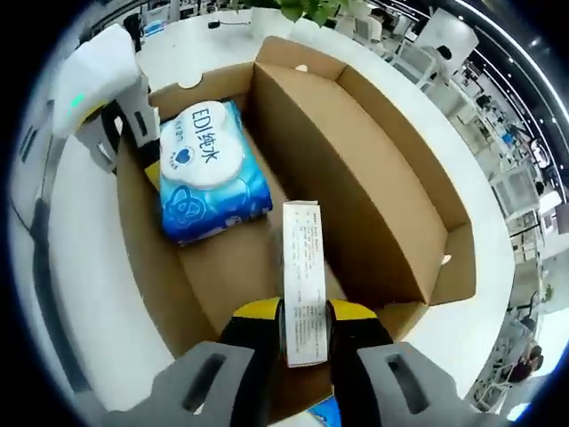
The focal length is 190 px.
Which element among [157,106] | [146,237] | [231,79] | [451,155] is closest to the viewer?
[146,237]

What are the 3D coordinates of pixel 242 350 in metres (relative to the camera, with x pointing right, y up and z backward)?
(-0.021, -0.051, -0.056)

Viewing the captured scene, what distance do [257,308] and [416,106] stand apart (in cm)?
62.2

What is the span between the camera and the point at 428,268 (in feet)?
0.397

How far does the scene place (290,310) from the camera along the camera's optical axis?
106 millimetres

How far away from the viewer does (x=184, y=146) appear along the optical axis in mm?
132

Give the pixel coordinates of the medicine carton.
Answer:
(301,285)

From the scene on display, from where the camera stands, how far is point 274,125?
178mm

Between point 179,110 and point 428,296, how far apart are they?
293mm

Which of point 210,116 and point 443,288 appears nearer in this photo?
point 443,288

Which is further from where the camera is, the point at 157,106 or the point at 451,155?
the point at 451,155

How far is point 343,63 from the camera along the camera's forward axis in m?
0.211

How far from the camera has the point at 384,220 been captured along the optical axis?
11.4 cm

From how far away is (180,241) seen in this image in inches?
5.33

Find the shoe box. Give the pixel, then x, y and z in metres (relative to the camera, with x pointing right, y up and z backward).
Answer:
(373, 196), at (0.053, 0.014, -0.120)

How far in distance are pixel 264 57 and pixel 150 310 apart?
252mm

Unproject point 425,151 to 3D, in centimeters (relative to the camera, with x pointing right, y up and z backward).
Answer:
(16.4, 8.3, -18.8)

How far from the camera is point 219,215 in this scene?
13.9 cm

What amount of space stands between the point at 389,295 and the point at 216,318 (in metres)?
0.155
